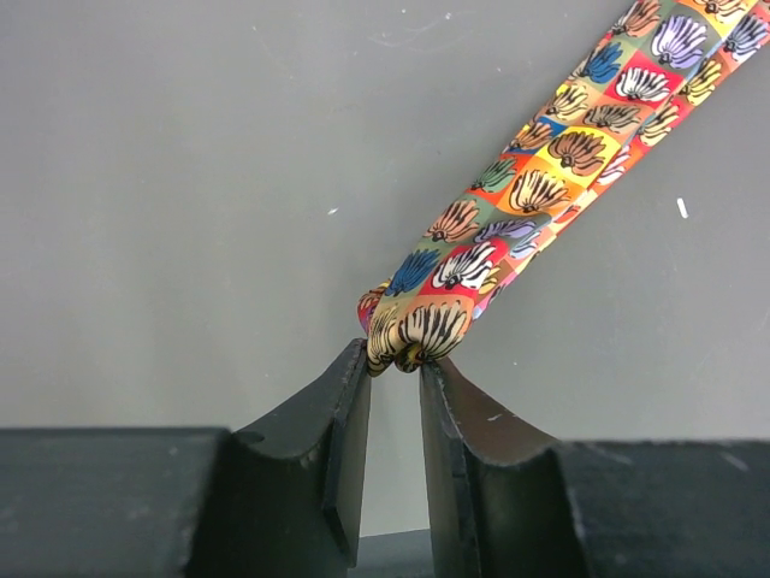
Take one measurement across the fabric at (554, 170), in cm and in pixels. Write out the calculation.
True span: about 3.6 cm
Opposite edges: (518, 134), (587, 204)
Span in pixels = sqrt((587 - 518)^2 + (204 - 134)^2) = 98 px
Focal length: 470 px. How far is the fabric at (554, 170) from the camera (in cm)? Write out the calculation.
Distance = focal length * true span / span in pixels = 470 * 3.6 / 98 = 17.3 cm
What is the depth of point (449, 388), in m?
0.10
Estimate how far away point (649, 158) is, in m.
0.18
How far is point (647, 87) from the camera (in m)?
0.16
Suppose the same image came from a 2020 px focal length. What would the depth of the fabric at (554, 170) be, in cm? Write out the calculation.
Distance = focal length * true span / span in pixels = 2020 * 3.6 / 98 = 74.2 cm
